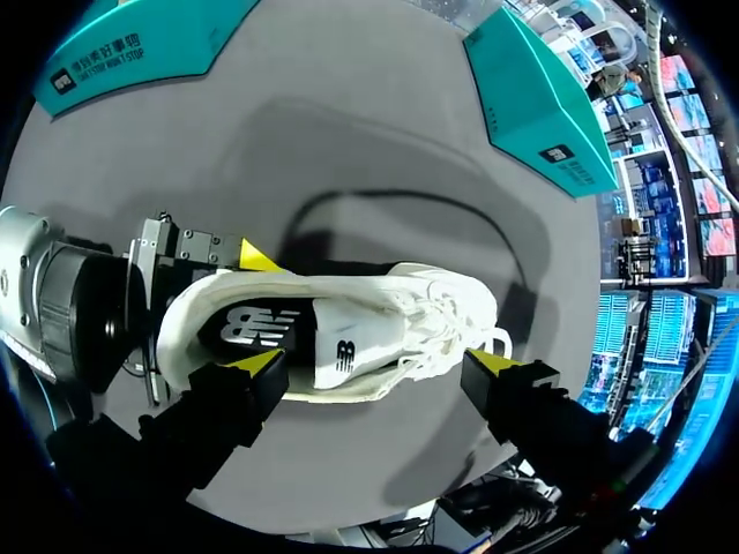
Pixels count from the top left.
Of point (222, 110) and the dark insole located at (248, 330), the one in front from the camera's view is the dark insole located at (248, 330).
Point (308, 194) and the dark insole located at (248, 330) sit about 13.2 cm from each other.
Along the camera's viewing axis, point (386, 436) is 23.9 cm out.
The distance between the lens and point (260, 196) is 19.9 cm.
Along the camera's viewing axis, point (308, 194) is 21.7 cm out.
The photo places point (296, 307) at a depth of 17.2 cm.
